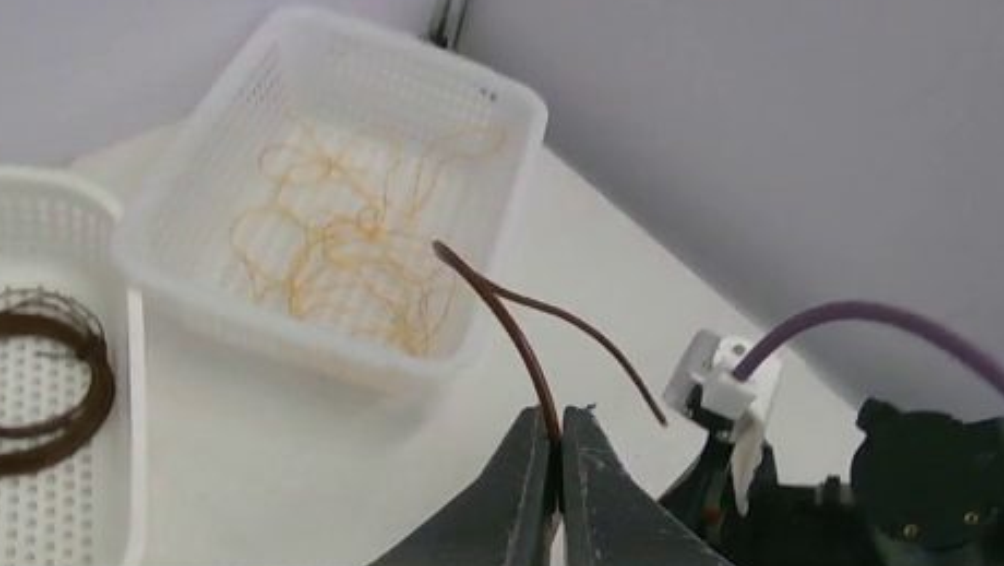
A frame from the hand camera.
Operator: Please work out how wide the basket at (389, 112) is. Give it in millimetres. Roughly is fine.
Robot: 272
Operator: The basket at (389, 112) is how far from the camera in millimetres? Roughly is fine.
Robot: 842
